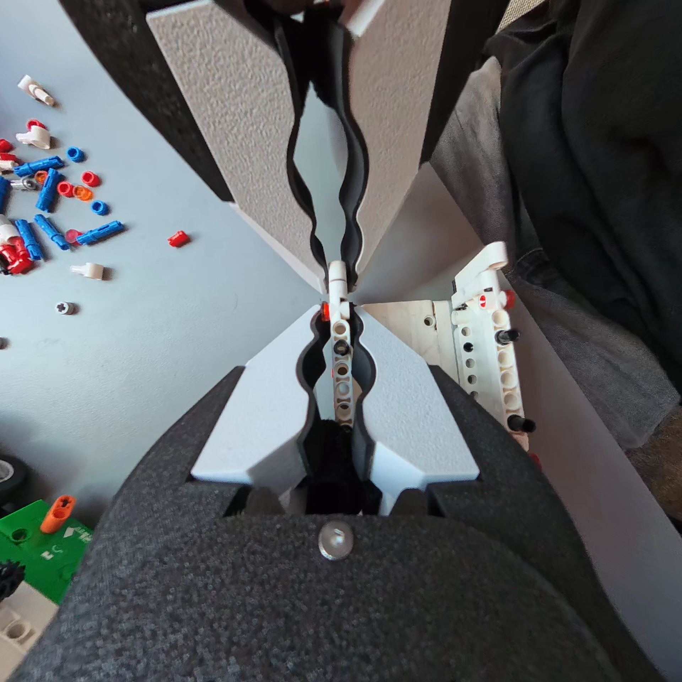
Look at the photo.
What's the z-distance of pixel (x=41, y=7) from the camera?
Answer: 16.8cm
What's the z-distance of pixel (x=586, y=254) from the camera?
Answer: 24.5cm
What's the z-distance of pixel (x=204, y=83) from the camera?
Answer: 6.5cm
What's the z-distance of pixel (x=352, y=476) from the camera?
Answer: 9.0cm
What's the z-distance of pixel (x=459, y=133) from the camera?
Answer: 30.4cm
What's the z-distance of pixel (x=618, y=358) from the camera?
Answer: 31.0cm
